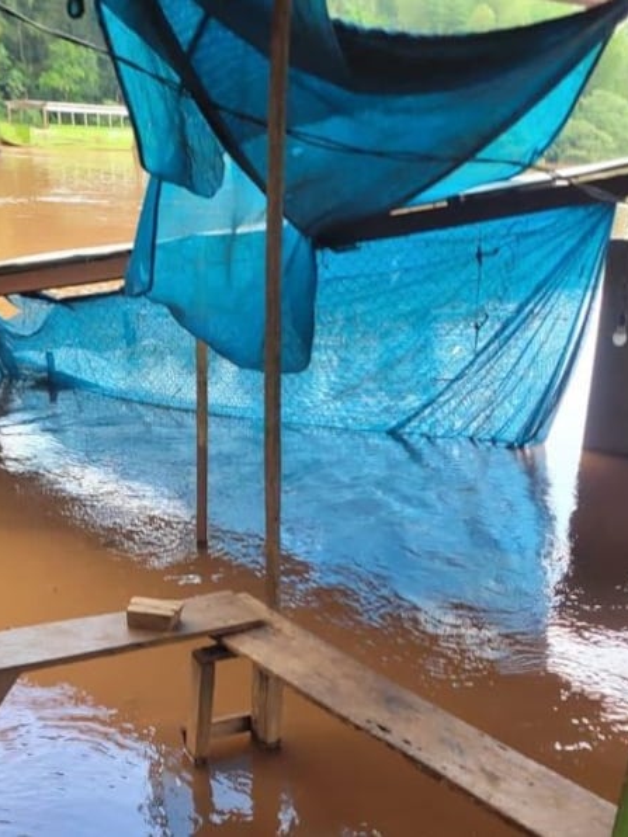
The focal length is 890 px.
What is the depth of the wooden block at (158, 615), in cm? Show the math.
Endpoints: (126, 612), (180, 617)
Actual size ≈ 16.2 cm
Size in pixels = √((180 − 126)² + (617 − 612)²) = 54 px
Distance = focal length × actual size / size in pixels = 890 × 16.2 / 54 = 267.0 cm
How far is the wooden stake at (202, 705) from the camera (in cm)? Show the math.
Endpoints: (203, 647), (196, 764)
Actual size ≈ 36.4 cm
Size in pixels = √((203 − 196)² + (764 − 647)²) = 117 px
Distance = focal length × actual size / size in pixels = 890 × 36.4 / 117 = 276.9 cm
